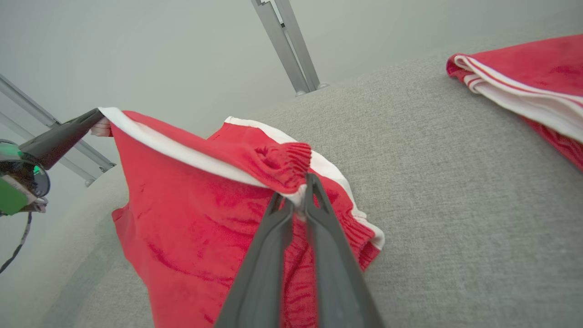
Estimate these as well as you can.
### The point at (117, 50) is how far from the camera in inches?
24.8

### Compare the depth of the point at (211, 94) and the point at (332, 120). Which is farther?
point at (211, 94)

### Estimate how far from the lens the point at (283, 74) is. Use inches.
24.3

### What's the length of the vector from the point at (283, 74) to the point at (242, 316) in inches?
25.0

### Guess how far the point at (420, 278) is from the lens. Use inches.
4.6

